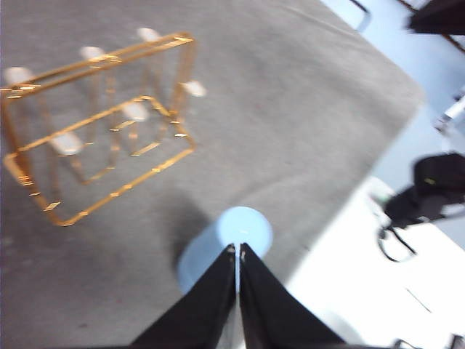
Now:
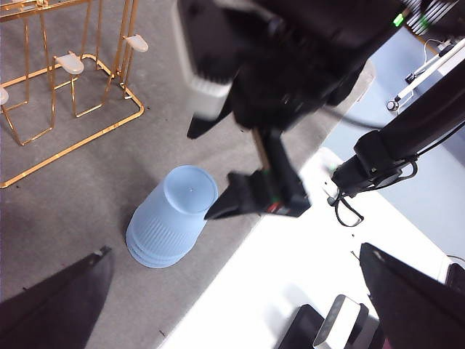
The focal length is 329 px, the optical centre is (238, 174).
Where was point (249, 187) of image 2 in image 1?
moved
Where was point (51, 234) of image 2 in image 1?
[111, 270]
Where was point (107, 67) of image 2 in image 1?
[163, 108]
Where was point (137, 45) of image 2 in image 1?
[193, 90]
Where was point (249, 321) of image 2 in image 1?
out of view
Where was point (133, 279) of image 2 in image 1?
hidden
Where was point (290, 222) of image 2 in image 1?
[338, 258]
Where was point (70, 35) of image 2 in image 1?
[127, 78]
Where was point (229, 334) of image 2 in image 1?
out of view
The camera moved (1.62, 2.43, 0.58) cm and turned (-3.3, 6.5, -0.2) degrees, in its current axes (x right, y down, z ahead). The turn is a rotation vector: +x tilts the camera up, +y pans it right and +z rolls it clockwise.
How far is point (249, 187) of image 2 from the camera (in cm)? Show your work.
Match in image 1: it moved, so can't triangulate
Depth by eye ≈ 25.1 cm
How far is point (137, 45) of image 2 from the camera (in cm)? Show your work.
Match in image 1: (193, 90)
Lens distortion: small
Without the rotation = (193, 90) rotated by (3.3, -6.5, 0.2) degrees = (153, 67)
Parallax in y = 67 - 45 = 22 px
Pixels from centre = 67 - 174 = -107 px
Depth = (focal length * move down - pixels from centre * move ahead) / parallax = (329 * 2.43 - (-107) * 0.58) / 22 = (799.47 - (-62.06)) / 22 = 861.53 / 22 = 39.2 cm
